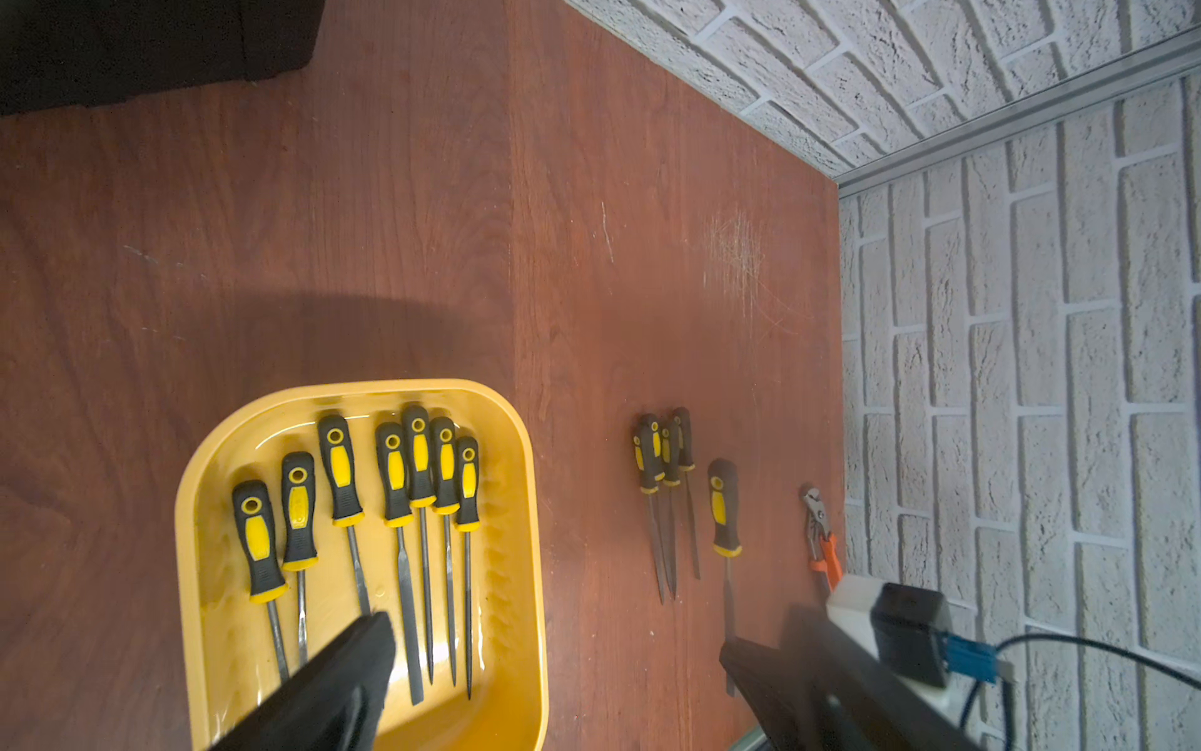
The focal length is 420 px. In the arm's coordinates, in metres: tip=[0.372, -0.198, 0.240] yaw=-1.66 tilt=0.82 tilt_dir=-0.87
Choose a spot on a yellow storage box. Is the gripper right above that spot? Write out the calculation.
Yellow storage box: at (189, 519)
Spot straight below the gripper: (389, 492)
Gap right in the picture ≈ -0.087 m
Gap up in the picture ≈ 0.004 m
Picture right, in the arm's axes = (cos(yaw), sin(yaw)) = (cos(-1.66), sin(-1.66)) = (-0.089, -0.996)
Picture up, in the arm's axes = (-sin(yaw), cos(yaw)) = (0.996, -0.089)
Move = gap right * picture right + gap up * picture up = -0.087 * (-0.089, -0.996) + 0.004 * (0.996, -0.089) = (0.012, 0.086) m
Target = tip + move = (0.372, -0.198) + (0.012, 0.086) = (0.384, -0.112) m
Distance to move = sqrt(0.012^2 + 0.086^2) = 0.087 m
Lined up (within 0.02 m)? 0.087 >= 0.02, so no
